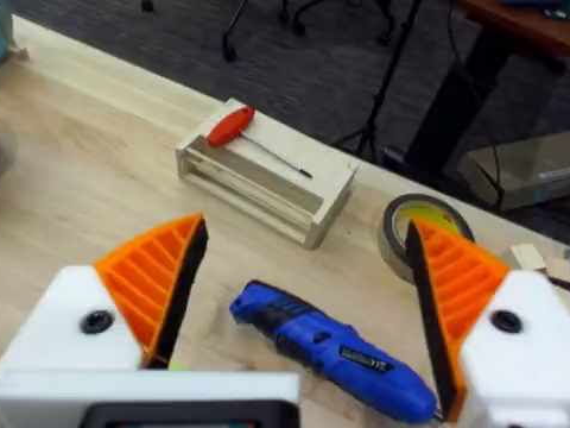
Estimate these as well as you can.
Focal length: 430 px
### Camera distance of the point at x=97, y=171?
517mm or so.

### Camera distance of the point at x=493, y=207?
1703mm or so.

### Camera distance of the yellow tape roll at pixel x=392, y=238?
485mm or so.

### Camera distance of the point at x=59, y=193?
493mm or so.

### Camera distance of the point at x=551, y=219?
1747mm or so.

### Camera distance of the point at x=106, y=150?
538mm or so.

